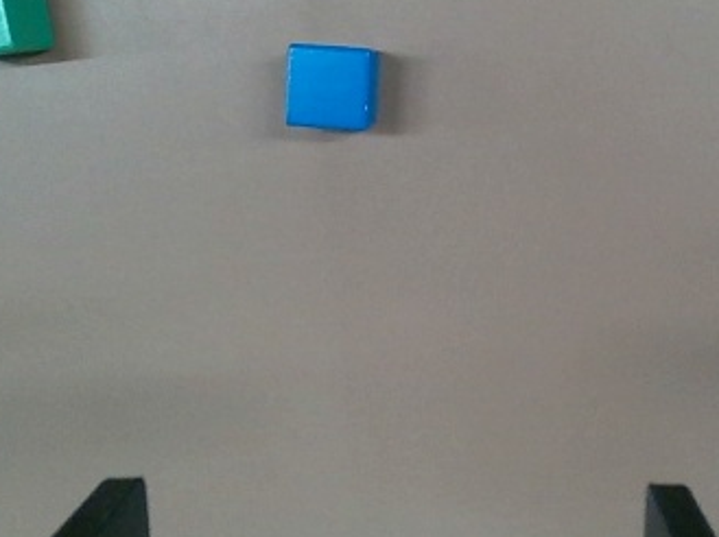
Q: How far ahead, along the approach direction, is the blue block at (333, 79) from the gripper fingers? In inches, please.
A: About 13.9 in.
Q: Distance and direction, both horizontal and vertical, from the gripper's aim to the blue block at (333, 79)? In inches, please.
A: It needs 2.5 in to the left and 3.5 in up.
